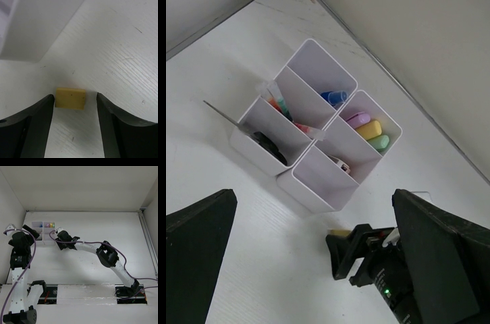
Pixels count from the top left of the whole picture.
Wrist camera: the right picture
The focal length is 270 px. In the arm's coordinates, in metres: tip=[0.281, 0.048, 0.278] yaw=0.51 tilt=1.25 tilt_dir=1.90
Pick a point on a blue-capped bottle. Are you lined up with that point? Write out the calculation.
Blue-capped bottle: pixel (335, 98)
Spot straight below the gripper: (230, 228)
Error right in the picture ≈ 0.110 m
Error up in the picture ≈ 0.182 m
Picture right, in the arm's axes = (cos(yaw), sin(yaw)) = (cos(0.51), sin(0.51)) = (0.873, 0.488)
Picture up, in the arm's axes = (-sin(yaw), cos(yaw)) = (-0.488, 0.873)
Move = error right × picture right + error up × picture up = 0.110 × (0.873, 0.488) + 0.182 × (-0.488, 0.873) = (0.007, 0.213) m
Goal = tip + move = (0.281, 0.048) + (0.007, 0.213) = (0.288, 0.261) m
Length of the move = √(0.007² + 0.213²) = 0.213 m
Lined up (within 0.02 m)? 0.213 ≥ 0.02, so no
